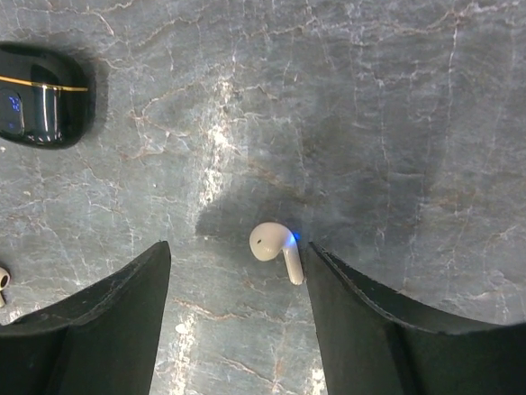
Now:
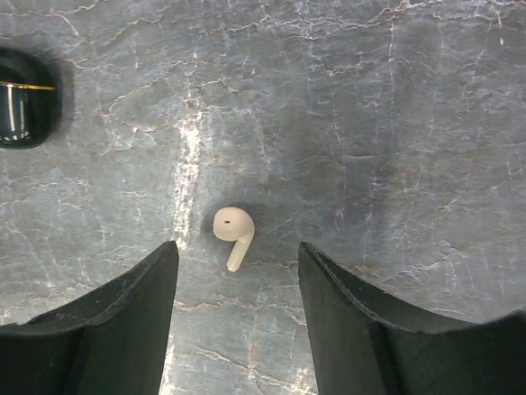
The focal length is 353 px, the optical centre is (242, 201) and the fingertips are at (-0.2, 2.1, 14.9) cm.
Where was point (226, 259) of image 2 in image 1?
[256, 272]
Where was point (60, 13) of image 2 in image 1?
[96, 10]
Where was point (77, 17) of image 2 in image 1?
[113, 15]
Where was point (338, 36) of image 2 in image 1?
[392, 42]
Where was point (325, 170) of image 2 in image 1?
[368, 187]
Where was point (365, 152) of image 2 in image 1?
[413, 170]
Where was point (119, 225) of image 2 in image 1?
[148, 230]
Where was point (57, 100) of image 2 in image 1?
[90, 100]
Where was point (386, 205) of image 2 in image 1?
[433, 228]
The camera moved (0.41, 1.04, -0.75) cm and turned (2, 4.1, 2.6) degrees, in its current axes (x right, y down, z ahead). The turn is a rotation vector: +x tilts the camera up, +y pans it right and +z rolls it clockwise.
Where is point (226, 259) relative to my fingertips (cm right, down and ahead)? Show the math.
Match in image 1: (256, 272)
Lens distortion: small
With the camera's turn undone = (256, 272) rotated by (-2, -4.1, -2.6) degrees = (234, 285)
Shift in y = 285 - 259 = 26 px
Pixels from centre = 285 - 201 = 84 px
Depth = (focal length * move down - pixels from centre * move ahead) / shift = (353 * 1.04 - 84 * (-0.75)) / 26 = (367.12 - (-63)) / 26 = 430.12 / 26 = 16.5 cm
Right of the camera = (x - centre x) * depth / focal length = (226 - 242) * 16.5 / 353 = -0.7 cm
Down from the camera = (y - centre y) * depth / focal length = (259 - 201) * 16.5 / 353 = 2.7 cm
Offset = (right, down, depth) - fingertips = (-0.7, 2.7, 16.5) - (-0.2, 2.1, 14.9) = (-0.5, 0.6, 1.6) cm
Would the fingertips close on that exact spot? maybe
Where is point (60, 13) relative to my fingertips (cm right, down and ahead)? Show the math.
Match in image 1: (96, 10)
Lens distortion: small, but the shift is too small to rely on once the turn is undone
Depth: about 15.6 cm
Right of the camera = (x - centre x) * depth / focal length = (60 - 242) * 15.6 / 353 = -8.0 cm
Down from the camera = (y - centre y) * depth / focal length = (13 - 201) * 15.6 / 353 = -8.3 cm
Offset = (right, down, depth) - fingertips = (-8.0, -8.3, 15.6) - (-0.2, 2.1, 14.9) = (-7.8, -10.4, 0.7) cm
Would the fingertips close on that exact spot? no
